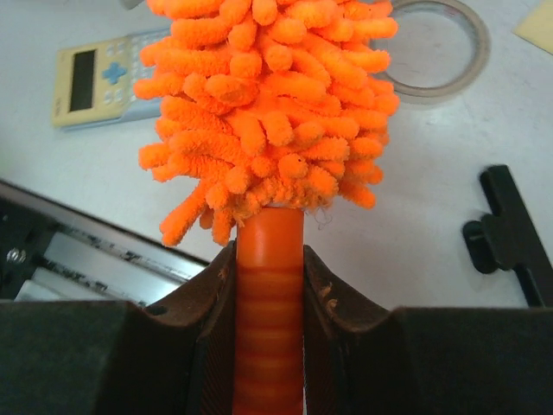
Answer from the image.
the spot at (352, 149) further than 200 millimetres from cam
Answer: No
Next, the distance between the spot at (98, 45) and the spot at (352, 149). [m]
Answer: Roughly 0.287 metres in a straight line.
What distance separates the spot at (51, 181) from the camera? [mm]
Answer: That's 290 millimetres.
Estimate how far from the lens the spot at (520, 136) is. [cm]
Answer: Maybe 24.2 centimetres.
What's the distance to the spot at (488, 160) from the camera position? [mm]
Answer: Somewhere near 241 millimetres.
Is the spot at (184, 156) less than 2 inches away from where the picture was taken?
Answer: No
